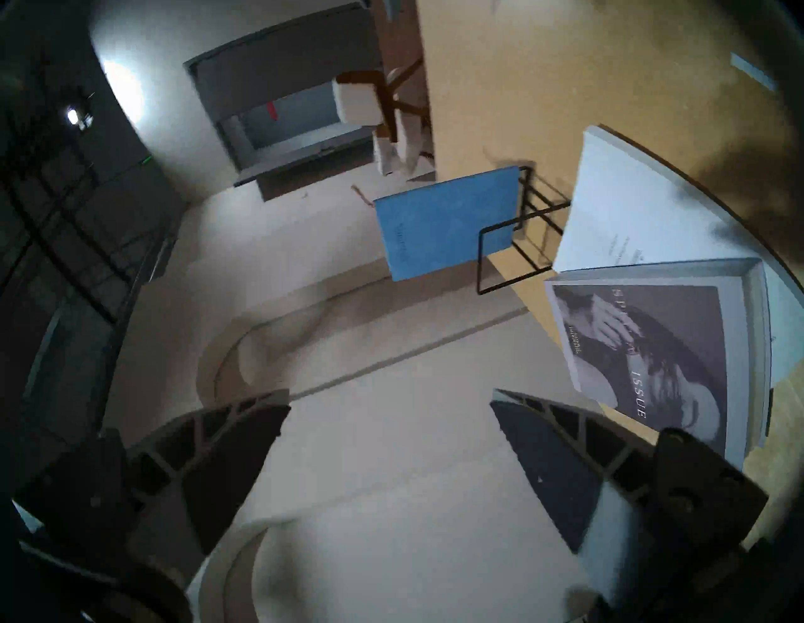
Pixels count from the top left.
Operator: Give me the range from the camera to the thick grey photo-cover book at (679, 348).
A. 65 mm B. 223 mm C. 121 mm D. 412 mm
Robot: B.
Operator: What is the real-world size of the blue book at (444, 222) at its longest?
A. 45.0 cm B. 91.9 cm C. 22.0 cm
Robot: C.
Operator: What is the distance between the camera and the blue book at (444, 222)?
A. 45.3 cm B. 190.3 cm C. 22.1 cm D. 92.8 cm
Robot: A.
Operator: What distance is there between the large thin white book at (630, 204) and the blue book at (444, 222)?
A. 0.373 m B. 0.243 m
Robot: B.
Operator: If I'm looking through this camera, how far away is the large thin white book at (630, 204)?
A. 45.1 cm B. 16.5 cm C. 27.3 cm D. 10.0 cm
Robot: C.
